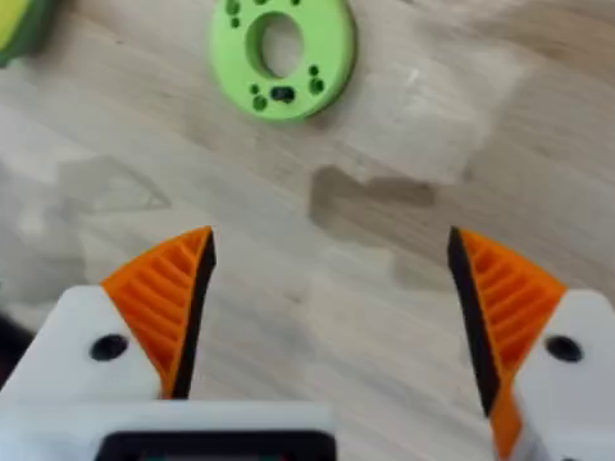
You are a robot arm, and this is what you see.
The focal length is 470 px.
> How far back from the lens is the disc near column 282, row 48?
It's about 29.9 cm away.
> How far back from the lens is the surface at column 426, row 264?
It's about 31.1 cm away.
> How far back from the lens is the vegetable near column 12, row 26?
It's about 33.0 cm away.
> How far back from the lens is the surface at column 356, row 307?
It's about 33.7 cm away.
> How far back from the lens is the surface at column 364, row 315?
It's about 33.7 cm away.
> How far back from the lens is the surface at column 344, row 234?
It's about 32.4 cm away.
